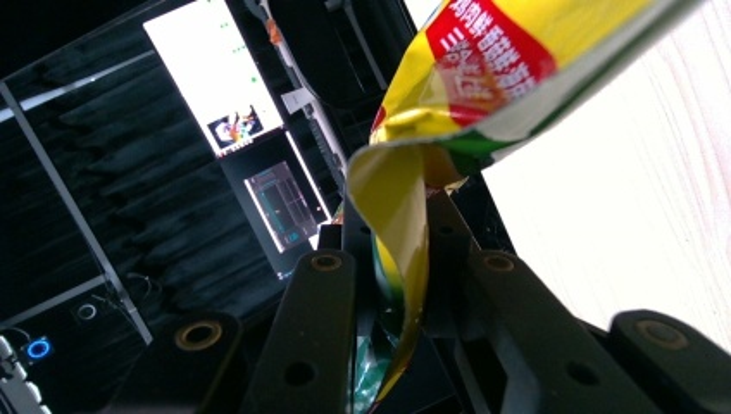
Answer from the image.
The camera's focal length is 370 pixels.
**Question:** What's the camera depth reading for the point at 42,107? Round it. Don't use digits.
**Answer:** Two hundred one centimetres.

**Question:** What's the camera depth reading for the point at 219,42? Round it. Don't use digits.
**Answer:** One hundred fifty-nine centimetres.

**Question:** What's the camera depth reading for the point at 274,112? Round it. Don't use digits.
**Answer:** One hundred sixty-seven centimetres.

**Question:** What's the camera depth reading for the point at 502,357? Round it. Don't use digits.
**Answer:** Six centimetres.

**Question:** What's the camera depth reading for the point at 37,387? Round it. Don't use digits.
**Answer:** Two hundred ten centimetres.

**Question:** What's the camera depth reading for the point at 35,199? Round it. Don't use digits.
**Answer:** Two hundred four centimetres.

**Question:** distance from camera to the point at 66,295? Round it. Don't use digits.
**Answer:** Two hundred six centimetres.

